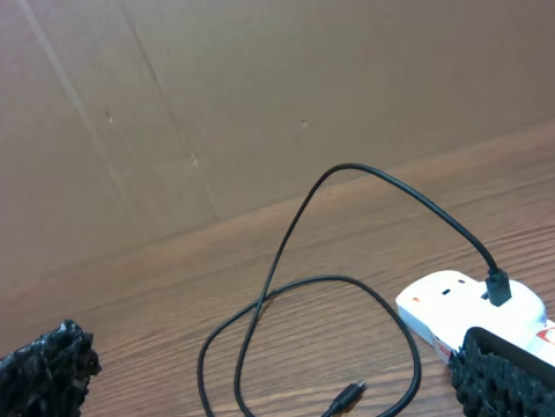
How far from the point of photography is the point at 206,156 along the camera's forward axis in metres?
0.62

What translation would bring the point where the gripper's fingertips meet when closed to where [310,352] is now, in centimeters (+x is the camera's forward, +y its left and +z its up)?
(23.9, -2.9, -9.4)

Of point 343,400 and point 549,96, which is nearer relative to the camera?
point 343,400

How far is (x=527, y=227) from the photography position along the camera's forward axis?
1.238 feet

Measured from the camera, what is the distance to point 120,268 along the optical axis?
24.86 inches

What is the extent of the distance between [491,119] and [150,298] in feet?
1.88

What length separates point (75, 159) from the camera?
626mm

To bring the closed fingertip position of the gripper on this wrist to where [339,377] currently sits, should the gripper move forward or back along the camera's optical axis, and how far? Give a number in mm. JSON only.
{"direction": "forward", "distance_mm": 206}

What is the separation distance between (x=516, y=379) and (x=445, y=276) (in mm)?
268

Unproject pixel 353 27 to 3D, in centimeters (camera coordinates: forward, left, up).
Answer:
(53.0, -10.8, 25.8)

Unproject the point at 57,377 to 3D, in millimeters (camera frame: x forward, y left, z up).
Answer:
(79, 46, -35)

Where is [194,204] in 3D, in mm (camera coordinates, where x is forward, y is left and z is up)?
(653, 143, 7)

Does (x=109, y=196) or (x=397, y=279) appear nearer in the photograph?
(x=397, y=279)

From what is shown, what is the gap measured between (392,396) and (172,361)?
0.22 m

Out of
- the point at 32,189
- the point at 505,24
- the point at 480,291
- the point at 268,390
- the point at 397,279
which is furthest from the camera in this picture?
the point at 32,189

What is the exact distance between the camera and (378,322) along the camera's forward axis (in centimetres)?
33.6

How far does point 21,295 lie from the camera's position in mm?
670

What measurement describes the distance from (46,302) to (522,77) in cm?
81.9

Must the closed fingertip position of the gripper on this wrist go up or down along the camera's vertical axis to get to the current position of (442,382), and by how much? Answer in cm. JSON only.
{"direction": "down", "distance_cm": 9.0}

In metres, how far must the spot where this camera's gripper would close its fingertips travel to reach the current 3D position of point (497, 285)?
0.19

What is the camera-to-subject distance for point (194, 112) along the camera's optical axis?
58.9cm

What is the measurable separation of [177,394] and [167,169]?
0.38 meters

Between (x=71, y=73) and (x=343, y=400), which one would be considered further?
(x=71, y=73)

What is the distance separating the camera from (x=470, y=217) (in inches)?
16.77

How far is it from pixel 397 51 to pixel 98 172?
514 mm

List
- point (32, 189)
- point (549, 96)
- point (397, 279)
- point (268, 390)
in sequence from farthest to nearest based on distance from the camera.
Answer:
point (32, 189) → point (549, 96) → point (397, 279) → point (268, 390)

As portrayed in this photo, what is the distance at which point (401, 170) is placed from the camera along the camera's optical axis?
58.8 cm
